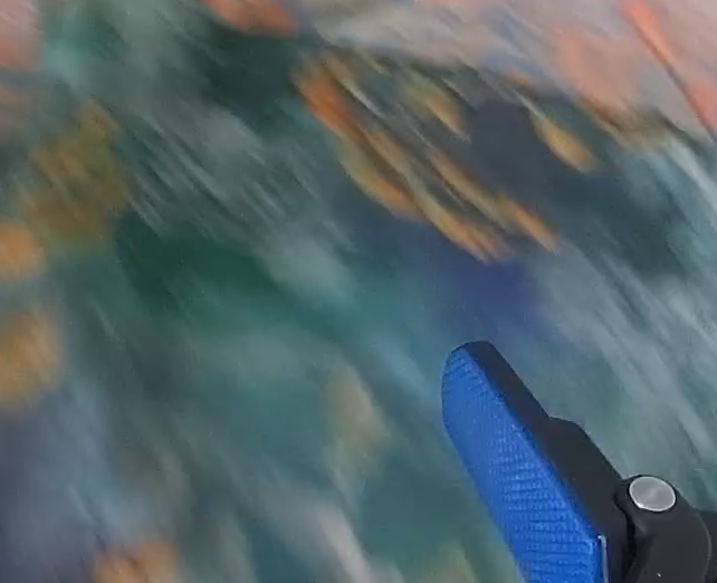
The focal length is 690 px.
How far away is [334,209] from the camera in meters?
0.201

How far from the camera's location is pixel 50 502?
4.87 inches

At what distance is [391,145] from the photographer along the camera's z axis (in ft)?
0.741

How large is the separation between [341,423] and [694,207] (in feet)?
0.647

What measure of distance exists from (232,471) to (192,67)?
0.131 m

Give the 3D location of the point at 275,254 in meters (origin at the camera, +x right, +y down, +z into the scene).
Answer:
(-0.022, -0.010, 0.183)

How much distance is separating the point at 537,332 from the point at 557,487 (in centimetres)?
12.1

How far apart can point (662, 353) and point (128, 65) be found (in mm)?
196

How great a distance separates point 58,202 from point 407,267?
3.85 inches

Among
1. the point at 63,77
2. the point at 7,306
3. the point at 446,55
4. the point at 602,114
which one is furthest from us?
the point at 446,55

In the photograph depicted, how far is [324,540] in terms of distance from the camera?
0.478 feet

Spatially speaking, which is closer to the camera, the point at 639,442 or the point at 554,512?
the point at 554,512

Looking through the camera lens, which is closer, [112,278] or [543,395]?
[112,278]

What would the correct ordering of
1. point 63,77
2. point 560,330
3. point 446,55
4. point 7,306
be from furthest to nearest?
point 446,55
point 560,330
point 63,77
point 7,306

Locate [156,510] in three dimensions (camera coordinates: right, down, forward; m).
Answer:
(-0.038, 0.046, 0.132)

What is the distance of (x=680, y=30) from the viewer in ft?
1.729

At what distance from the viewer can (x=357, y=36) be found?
1.175 feet

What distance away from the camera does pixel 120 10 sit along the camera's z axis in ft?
0.621

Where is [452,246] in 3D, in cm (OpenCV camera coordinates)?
(2.9, -1.3, 21.0)

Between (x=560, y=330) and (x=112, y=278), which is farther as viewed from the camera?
(x=560, y=330)

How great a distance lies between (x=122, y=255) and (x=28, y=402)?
1.72 inches

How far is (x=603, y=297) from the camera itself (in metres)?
0.222

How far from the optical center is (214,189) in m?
0.187
